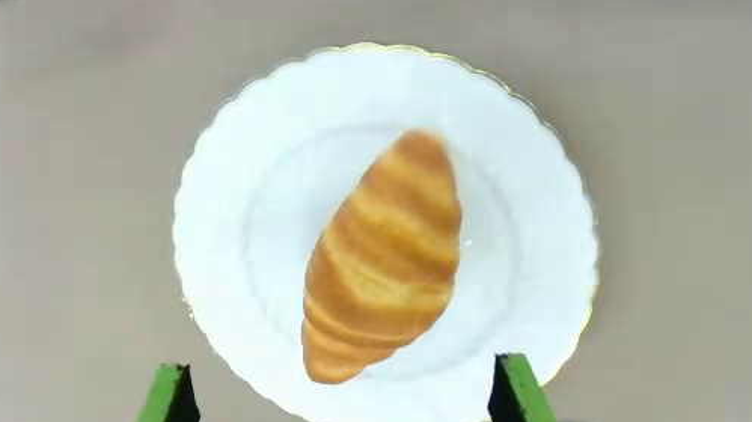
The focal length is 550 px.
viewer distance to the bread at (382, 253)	9.2 in
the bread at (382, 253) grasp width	2.7 in
